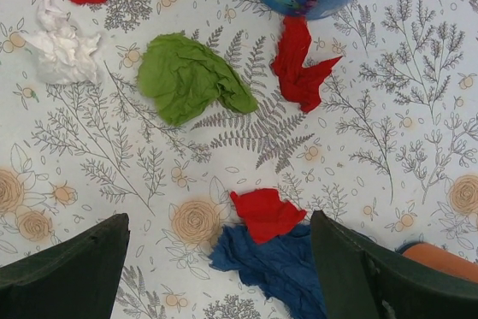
To grab the red scrap at (270, 217), should the operator jog the gripper to the right or left, as seen in the camera image?

Right.

Is the dark blue scrap at (280, 266) in the direction the gripper goes when it moves left in the camera image?

No.

